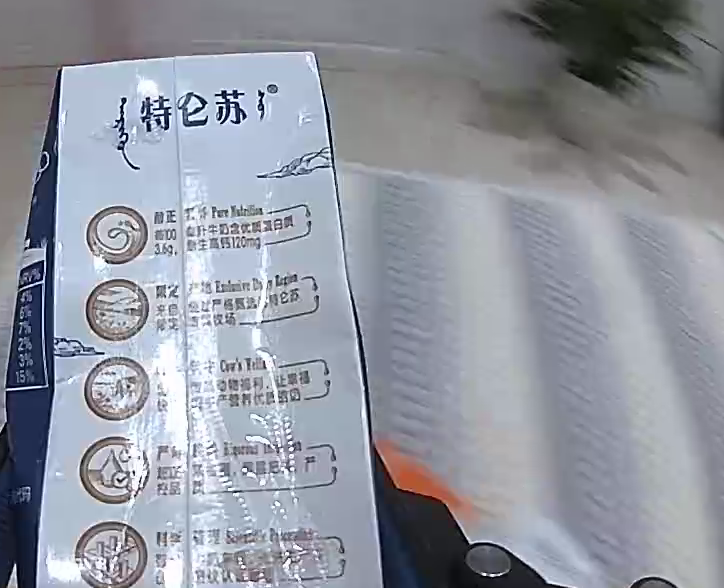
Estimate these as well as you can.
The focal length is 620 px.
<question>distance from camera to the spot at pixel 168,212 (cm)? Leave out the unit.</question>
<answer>10.8</answer>
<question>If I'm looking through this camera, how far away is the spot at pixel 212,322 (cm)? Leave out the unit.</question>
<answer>10.1</answer>
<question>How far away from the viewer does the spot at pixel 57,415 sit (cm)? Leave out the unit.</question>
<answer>9.2</answer>
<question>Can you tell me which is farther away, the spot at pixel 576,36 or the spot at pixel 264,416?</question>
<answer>spot at pixel 576,36</answer>
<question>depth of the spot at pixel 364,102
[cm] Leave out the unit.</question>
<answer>156.4</answer>
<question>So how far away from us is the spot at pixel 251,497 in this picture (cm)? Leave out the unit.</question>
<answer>9.1</answer>
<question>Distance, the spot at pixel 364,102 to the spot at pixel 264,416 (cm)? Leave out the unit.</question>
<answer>155.5</answer>
